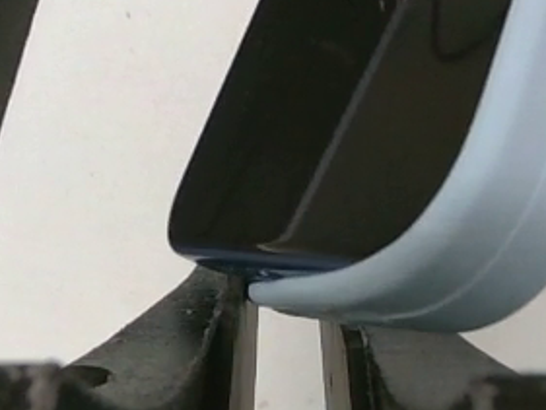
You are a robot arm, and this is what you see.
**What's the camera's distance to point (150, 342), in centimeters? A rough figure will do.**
9 cm from the camera.

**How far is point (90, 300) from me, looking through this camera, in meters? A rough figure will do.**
The camera is 0.32 m from point (90, 300).

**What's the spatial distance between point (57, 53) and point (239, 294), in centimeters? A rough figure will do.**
It comes to 28 cm.

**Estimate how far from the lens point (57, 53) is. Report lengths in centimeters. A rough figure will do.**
It's roughly 35 cm from the lens.

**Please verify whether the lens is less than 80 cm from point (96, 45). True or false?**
True.

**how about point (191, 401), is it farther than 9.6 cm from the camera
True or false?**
False.

